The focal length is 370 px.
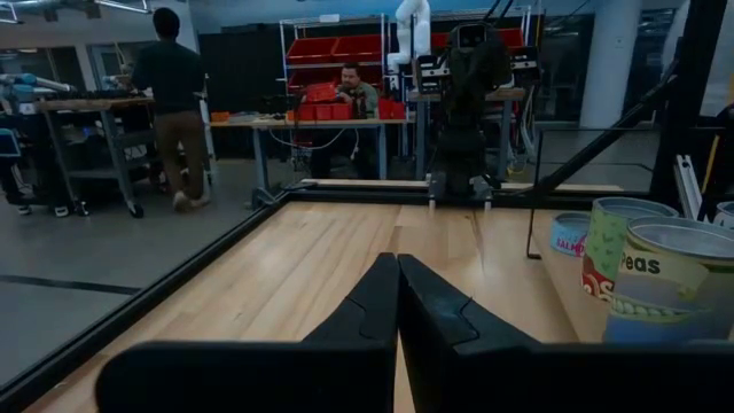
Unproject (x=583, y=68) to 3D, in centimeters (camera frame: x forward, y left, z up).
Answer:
(482.9, -280.3, 185.9)

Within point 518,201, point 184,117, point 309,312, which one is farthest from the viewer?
point 184,117

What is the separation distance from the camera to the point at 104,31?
438.6 centimetres

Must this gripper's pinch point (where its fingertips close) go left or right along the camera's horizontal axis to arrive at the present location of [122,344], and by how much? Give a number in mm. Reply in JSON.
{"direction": "left", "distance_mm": 267}

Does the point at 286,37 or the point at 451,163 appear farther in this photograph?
the point at 286,37

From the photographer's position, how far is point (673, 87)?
2.020 ft

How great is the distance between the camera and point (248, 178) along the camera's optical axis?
14.495 ft

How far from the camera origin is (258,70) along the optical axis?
4.580m

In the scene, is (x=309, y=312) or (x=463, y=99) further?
(x=463, y=99)

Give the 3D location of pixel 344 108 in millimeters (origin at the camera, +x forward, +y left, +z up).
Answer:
(3213, 216, 878)

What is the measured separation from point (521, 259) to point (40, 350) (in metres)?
2.134

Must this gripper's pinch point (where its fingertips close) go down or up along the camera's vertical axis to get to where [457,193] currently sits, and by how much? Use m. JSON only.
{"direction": "up", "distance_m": 0.053}

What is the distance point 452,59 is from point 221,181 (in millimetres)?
4244

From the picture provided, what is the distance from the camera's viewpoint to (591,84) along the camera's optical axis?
4868 mm

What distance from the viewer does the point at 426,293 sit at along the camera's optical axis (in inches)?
3.10

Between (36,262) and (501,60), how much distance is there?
326.6cm

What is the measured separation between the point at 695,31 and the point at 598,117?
5.162m

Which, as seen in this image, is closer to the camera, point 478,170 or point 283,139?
point 478,170

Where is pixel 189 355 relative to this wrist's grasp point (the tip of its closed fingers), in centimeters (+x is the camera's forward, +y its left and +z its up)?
(-7.5, 2.7, 0.5)

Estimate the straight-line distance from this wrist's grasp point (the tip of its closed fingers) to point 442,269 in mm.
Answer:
416

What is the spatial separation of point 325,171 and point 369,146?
1.774ft

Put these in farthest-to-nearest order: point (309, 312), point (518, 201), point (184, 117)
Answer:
point (184, 117)
point (518, 201)
point (309, 312)

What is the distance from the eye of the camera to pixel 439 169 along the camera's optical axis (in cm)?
76.6

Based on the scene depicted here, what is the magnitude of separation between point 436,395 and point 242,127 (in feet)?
12.499

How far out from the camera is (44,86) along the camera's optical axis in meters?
3.390

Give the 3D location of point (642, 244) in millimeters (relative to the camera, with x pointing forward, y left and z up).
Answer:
(244, -181, -23)

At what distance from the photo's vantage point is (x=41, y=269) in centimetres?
244.6
